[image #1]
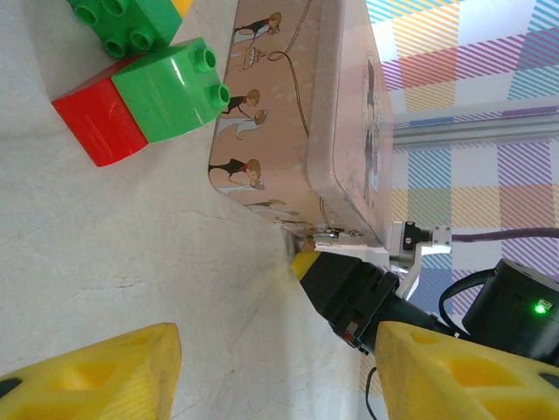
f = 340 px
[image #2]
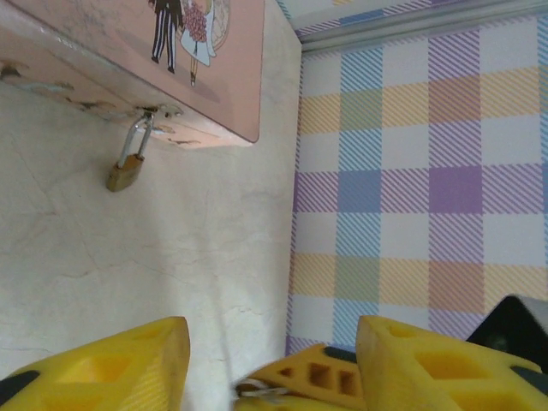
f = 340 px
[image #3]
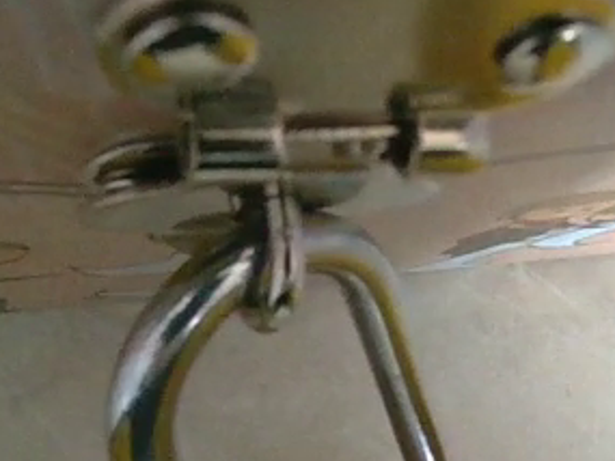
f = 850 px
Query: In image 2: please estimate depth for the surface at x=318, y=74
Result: around 76 cm
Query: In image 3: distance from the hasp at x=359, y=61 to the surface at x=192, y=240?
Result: around 3 cm
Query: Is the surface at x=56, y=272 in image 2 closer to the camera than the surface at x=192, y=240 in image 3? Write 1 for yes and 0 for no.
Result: 0
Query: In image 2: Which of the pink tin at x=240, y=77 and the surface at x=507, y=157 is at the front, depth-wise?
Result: the pink tin at x=240, y=77
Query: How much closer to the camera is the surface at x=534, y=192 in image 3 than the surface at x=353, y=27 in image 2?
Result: 64 cm
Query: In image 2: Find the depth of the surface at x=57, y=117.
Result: around 24 cm
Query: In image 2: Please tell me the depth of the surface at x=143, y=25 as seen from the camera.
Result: around 20 cm
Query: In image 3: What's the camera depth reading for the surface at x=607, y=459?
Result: around 12 cm
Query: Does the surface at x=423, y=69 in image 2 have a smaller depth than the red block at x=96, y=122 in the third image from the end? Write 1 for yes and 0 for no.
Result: 0
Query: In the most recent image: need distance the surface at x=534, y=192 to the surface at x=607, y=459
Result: around 6 cm
